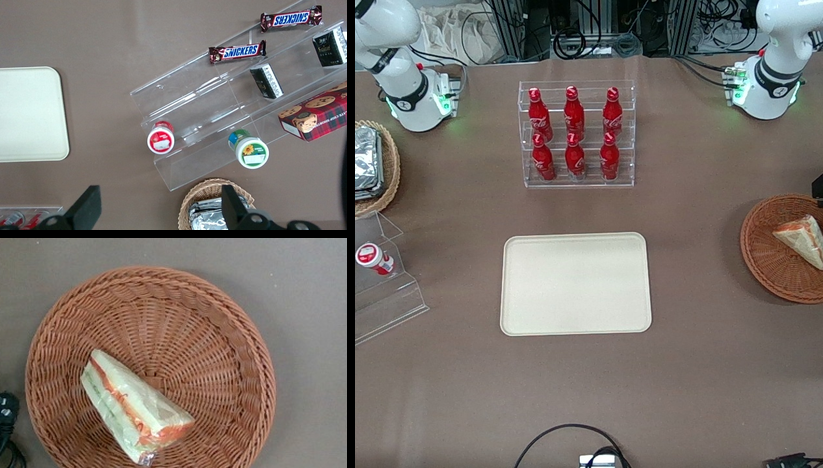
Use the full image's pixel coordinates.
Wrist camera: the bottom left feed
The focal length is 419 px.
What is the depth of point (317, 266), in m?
0.493
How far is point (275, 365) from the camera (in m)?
0.524
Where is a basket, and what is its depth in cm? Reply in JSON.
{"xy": [219, 338], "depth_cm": 50.8}
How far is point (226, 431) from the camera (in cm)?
53.1
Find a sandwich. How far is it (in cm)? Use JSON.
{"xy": [134, 409], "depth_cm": 44.1}
